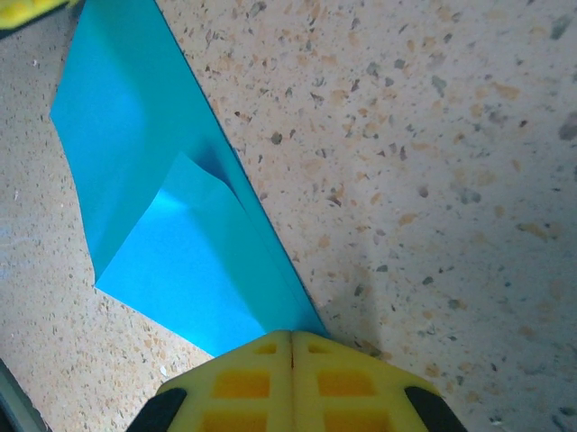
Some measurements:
**Question:** How far does the camera sit from the surface at [111, 283] in centimetres? Number only.
**Answer:** 13.8

**Question:** Quick sanity check: the surface at [431, 346] more than 4.2cm out from the camera?
**Answer:** Yes.

**Question:** Which one is deeper in the image, the surface at [411, 110] or the surface at [142, 189]?
**Answer:** surface at [142, 189]

